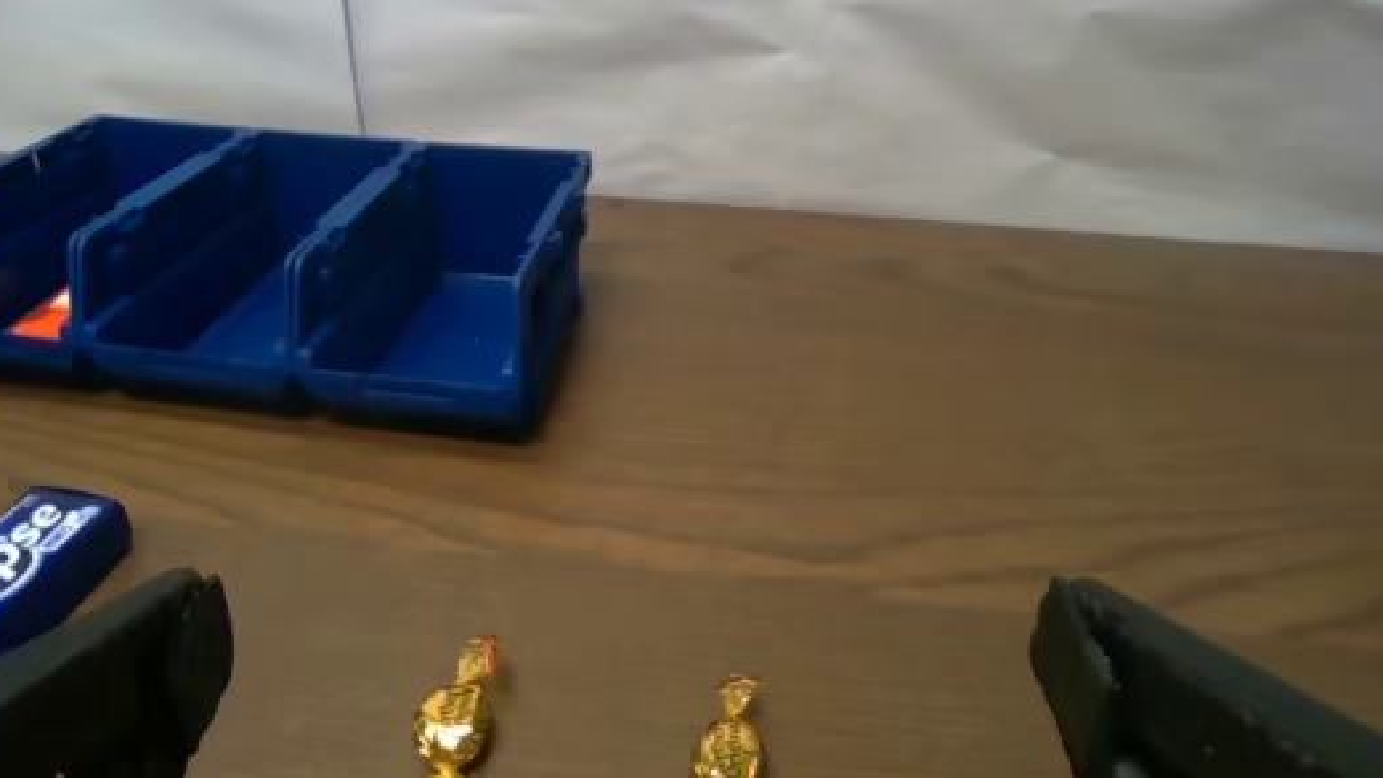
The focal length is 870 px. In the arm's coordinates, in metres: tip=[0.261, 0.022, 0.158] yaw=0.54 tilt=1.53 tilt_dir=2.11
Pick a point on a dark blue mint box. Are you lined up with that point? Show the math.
Dark blue mint box: at (17, 580)
Spot straight below the gripper: below the image
Offset right in the image ≈ -0.201 m
Offset up in the image ≈ 0.124 m
Image right, in the arm's axes = (cos(yaw), sin(yaw)) = (cos(0.54), sin(0.54)) = (0.858, 0.514)
Image up, in the arm's axes = (-sin(yaw), cos(yaw)) = (-0.514, 0.858)
Move = offset right · image right + offset up · image up = -0.201 · (0.858, 0.514) + 0.124 · (-0.514, 0.858) = (-0.236, 0.003) m
Goal = tip + move = (0.261, 0.022) + (-0.236, 0.003) = (0.025, 0.025) m
Distance to move = √((-0.236)² + 0.003²) = 0.236 m
Lined up (within 0.02 m)? 0.236 ≥ 0.02, so no
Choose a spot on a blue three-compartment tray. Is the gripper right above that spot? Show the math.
Blue three-compartment tray: at (341, 269)
Spot straight below the gripper: below the image
Offset right in the image ≈ -0.136 m
Offset up in the image ≈ 0.273 m
Image right, in the arm's axes = (cos(yaw), sin(yaw)) = (cos(0.54), sin(0.54)) = (0.858, 0.514)
Image up, in the arm's axes = (-sin(yaw), cos(yaw)) = (-0.514, 0.858)
Move = offset right · image right + offset up · image up = -0.136 · (0.858, 0.514) + 0.273 · (-0.514, 0.858) = (-0.257, 0.164) m
Goal = tip + move = (0.261, 0.022) + (-0.257, 0.164) = (0.004, 0.186) m
Distance to move = √((-0.257)² + 0.164²) = 0.305 m
Lined up (within 0.02 m)? 0.305 ≥ 0.02, so no
